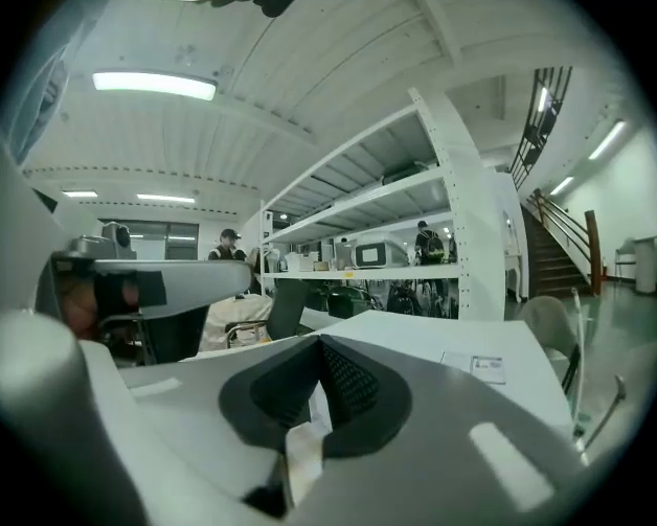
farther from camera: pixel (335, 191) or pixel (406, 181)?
pixel (335, 191)
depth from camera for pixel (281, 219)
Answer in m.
5.63
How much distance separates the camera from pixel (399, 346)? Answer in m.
0.26
